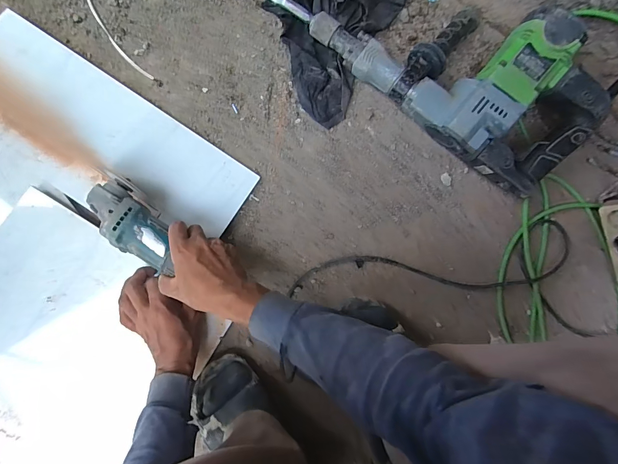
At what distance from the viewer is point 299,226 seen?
60.8cm

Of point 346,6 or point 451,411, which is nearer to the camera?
point 451,411

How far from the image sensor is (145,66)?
58.5 centimetres

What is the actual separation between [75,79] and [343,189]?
1.598ft

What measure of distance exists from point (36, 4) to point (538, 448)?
87.9cm

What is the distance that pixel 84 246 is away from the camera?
20.38 inches

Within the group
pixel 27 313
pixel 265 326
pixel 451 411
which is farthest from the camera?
pixel 27 313

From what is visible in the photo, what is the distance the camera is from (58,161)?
1.732 feet

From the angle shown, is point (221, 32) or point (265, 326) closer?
point (265, 326)

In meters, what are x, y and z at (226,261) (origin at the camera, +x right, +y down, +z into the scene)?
(-0.107, 0.036, 0.441)

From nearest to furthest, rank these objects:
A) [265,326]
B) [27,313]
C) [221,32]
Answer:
1. [265,326]
2. [27,313]
3. [221,32]

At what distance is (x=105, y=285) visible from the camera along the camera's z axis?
0.527 meters

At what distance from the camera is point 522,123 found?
2.316 ft

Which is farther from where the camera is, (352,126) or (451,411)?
(352,126)

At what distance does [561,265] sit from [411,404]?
51.8cm

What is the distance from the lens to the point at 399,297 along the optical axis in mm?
634

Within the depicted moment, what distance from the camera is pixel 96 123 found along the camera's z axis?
544 millimetres

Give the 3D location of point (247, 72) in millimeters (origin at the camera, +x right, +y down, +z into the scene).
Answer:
(-113, -287, 614)

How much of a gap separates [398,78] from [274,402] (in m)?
0.573

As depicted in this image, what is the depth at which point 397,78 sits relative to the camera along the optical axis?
597mm

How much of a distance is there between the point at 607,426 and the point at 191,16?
2.447 ft

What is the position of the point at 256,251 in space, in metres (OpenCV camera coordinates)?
(-0.091, 0.032, 0.592)

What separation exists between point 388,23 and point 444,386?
0.622m
